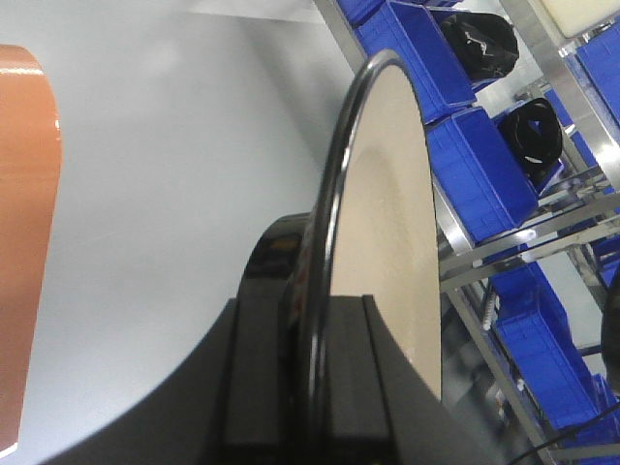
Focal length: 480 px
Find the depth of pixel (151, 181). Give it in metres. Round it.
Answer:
approx. 1.33 metres
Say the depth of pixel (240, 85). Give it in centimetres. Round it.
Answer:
approx. 179 centimetres
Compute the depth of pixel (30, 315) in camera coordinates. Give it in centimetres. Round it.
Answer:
approx. 37 centimetres
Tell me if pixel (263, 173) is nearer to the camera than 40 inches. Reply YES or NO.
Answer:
NO
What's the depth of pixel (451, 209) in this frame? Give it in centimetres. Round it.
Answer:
approx. 163 centimetres
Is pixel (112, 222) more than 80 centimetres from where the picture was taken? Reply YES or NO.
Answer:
YES
